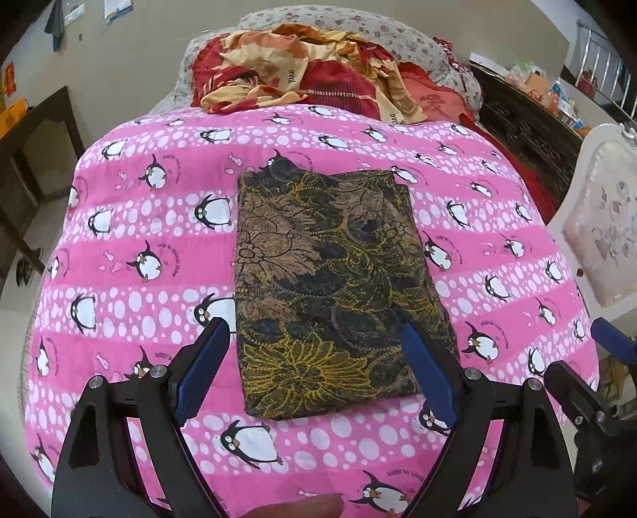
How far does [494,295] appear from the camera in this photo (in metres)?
0.291

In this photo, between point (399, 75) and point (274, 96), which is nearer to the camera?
point (274, 96)

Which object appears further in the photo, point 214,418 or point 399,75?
point 399,75

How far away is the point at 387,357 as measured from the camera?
8.15 inches

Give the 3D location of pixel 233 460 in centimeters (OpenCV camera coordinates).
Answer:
(-7.6, 18.5, 16.1)

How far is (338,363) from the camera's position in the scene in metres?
0.200

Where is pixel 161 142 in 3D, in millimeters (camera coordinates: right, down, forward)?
(-239, -183, 291)

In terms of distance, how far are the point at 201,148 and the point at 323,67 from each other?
56.4 cm

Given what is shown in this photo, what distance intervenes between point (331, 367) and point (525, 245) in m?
0.426

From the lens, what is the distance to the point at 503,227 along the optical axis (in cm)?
36.1

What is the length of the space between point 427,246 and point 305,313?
202mm

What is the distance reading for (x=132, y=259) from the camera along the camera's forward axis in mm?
250

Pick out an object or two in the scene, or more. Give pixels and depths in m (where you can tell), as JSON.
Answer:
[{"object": "pink penguin blanket", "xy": [139, 222], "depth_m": 0.274}, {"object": "white upholstered chair", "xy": [600, 222]}, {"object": "dark cabinet", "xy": [525, 123]}]

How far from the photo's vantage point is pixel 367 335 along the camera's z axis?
0.218 meters

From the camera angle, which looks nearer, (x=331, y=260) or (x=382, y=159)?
(x=331, y=260)

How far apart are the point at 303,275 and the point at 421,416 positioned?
0.193 metres

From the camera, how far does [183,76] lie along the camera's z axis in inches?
25.27

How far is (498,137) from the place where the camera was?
35.41 inches
